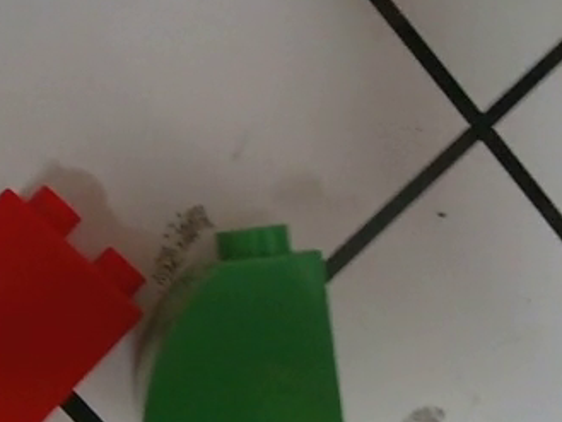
**Which is closest to the camera between the spot at pixel column 403, row 347 and the green brick seen at column 241, row 356?**
green brick seen at column 241, row 356

**The spot at pixel column 357, row 188 or the spot at pixel column 146, row 349, farther from camera?**
spot at pixel column 357, row 188

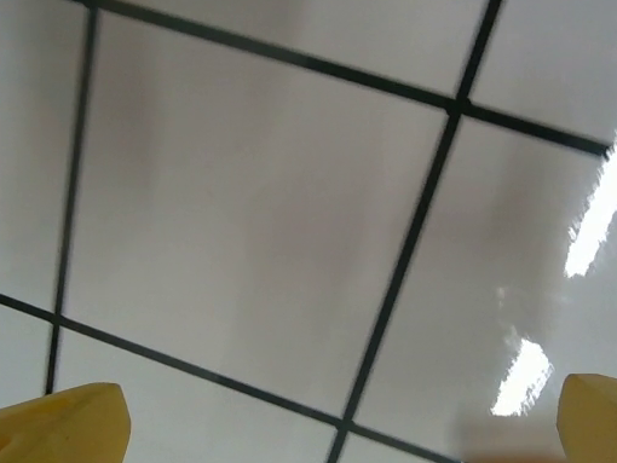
**Which is closest to the camera between the spot at pixel column 341, row 424 and the spot at pixel column 88, row 415?**
spot at pixel column 88, row 415

